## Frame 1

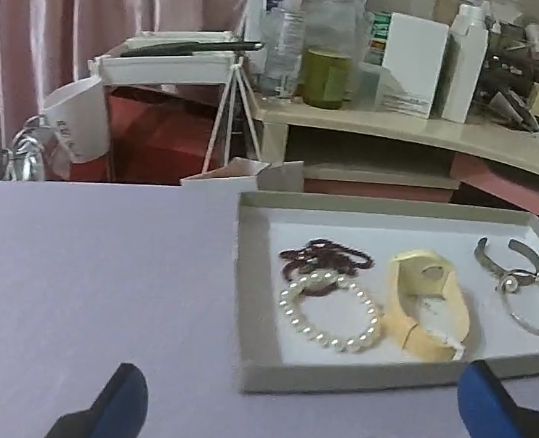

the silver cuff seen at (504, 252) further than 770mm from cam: nope
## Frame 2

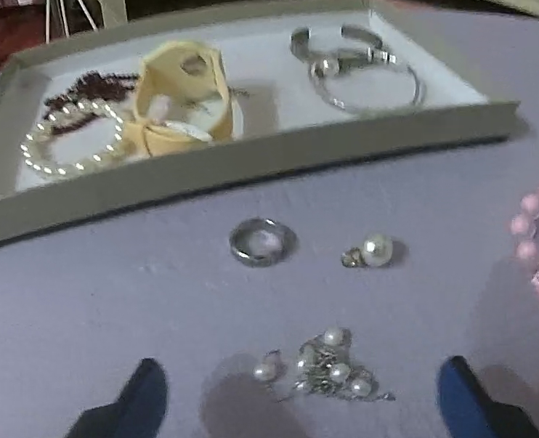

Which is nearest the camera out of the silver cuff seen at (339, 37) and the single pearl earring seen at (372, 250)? the single pearl earring
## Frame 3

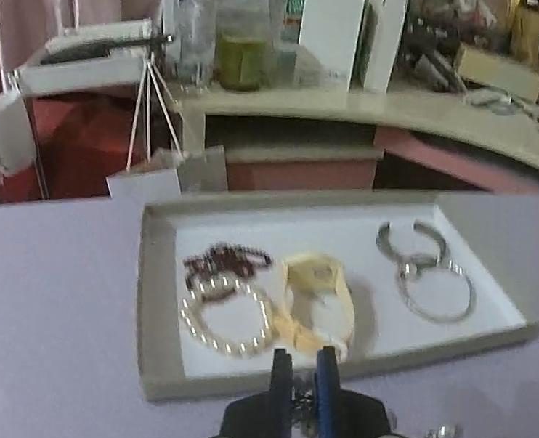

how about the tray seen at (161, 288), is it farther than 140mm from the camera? yep
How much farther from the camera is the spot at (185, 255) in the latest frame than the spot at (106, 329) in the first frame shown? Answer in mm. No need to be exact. 114mm
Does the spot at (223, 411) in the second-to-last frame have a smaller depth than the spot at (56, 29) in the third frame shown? yep
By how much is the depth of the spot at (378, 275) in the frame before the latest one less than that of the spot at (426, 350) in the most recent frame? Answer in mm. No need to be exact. 112mm
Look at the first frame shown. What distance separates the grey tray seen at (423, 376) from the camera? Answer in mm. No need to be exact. 227mm
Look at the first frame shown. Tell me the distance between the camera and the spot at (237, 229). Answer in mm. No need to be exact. 317mm
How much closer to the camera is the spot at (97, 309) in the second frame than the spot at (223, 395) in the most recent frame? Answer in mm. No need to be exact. 108mm
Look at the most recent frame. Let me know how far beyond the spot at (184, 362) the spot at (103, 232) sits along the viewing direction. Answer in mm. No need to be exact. 111mm
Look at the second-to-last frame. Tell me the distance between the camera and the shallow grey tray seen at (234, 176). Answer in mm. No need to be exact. 193mm
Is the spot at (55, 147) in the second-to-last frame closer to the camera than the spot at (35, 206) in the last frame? yep
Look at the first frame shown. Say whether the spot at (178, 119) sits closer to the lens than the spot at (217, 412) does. nope
